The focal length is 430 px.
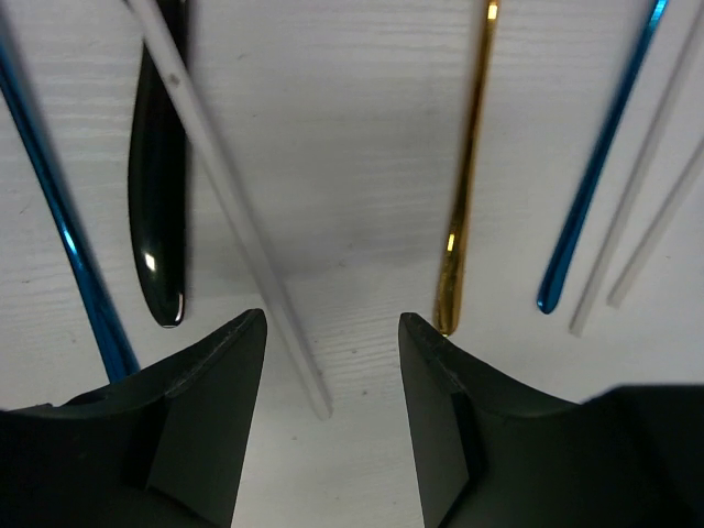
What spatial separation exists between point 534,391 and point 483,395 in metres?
0.012

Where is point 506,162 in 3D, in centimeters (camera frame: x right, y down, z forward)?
(5.9, -4.0, 16.0)

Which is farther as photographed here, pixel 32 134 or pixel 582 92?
pixel 582 92

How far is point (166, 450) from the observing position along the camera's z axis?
0.239ft

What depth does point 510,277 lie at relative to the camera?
186 mm

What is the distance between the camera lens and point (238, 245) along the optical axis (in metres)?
0.151

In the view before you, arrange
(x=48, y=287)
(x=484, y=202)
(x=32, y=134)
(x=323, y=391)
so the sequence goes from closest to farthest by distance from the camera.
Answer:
(x=32, y=134), (x=48, y=287), (x=484, y=202), (x=323, y=391)

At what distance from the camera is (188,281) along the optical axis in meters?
0.153

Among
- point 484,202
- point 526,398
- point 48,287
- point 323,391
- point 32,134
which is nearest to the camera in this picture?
point 526,398

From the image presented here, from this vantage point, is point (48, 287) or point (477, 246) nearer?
point (48, 287)

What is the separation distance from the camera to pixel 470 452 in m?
0.068

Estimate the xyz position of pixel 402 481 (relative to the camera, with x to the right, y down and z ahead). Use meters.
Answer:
(0.030, 0.116, 0.235)

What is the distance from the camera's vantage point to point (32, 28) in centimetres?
11.0

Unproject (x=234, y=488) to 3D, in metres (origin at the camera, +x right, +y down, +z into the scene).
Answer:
(-0.031, 0.059, 0.116)

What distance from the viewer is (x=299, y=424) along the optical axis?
198mm

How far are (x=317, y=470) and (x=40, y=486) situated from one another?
0.185 m

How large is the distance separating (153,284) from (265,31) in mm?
88

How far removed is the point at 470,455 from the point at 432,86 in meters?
0.116

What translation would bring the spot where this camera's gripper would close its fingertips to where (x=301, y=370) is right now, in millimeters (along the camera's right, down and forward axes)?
(-14, 25, 34)

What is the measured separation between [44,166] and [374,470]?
0.198 metres

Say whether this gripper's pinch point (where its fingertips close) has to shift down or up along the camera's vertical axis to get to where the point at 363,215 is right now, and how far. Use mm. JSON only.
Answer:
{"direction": "up", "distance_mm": 37}

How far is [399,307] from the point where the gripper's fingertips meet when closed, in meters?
0.041

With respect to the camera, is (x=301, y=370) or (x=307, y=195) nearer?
(x=307, y=195)

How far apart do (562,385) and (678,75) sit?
0.499 feet

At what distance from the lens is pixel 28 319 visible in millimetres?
146

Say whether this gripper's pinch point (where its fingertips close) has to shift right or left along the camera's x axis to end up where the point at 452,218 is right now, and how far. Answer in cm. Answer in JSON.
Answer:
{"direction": "right", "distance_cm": 4.6}

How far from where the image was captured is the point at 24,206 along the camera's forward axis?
129mm
